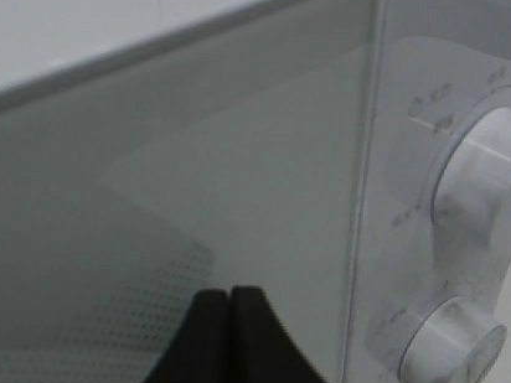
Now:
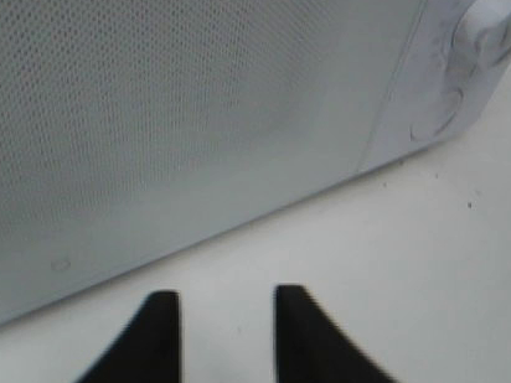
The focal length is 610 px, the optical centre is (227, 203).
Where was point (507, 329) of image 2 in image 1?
out of view
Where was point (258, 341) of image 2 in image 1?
out of view
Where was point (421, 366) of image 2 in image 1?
out of view
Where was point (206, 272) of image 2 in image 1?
out of view
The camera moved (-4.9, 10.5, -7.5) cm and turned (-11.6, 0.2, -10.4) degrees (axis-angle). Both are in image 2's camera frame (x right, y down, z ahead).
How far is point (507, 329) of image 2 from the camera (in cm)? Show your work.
Match in image 1: out of view, so can't triangulate
Depth ≈ 30.9 cm
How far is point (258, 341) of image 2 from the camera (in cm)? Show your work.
Match in image 1: out of view, so can't triangulate
Depth ≈ 29.5 cm
